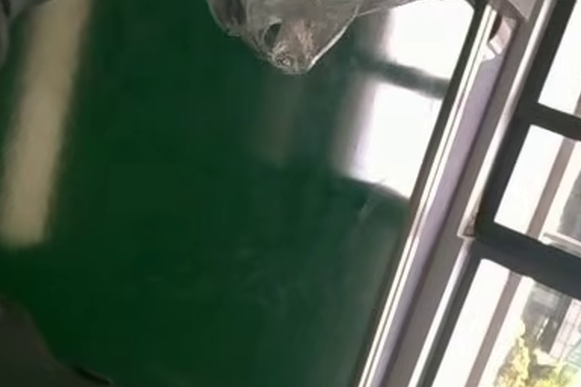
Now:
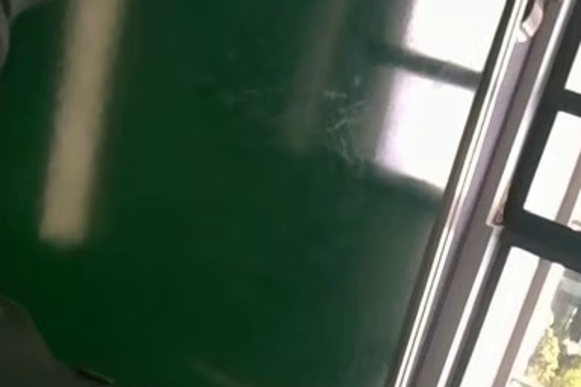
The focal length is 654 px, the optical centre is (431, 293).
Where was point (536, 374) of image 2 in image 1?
[506, 383]
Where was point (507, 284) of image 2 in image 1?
[477, 295]
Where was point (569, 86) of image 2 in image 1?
[542, 100]
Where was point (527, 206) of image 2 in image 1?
[498, 218]
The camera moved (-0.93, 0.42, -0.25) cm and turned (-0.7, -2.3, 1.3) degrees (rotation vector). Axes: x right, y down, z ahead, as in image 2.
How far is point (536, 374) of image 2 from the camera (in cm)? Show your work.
Same point in image 1: (506, 383)
Lens distortion: small
Without the rotation = (506, 383) rotated by (0.7, 2.3, -1.3) degrees = (535, 373)
Shift in x = 535 - 536 = -1 px, too small to triangulate
Depth ~ 326.0 cm
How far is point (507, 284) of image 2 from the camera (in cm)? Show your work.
Same point in image 1: (477, 295)
Lens distortion: small
Without the rotation = (477, 295) rotated by (0.7, 2.3, -1.3) degrees = (503, 286)
Shift in x = 503 - 507 = -4 px, too small to triangulate
Depth ~ 328.7 cm
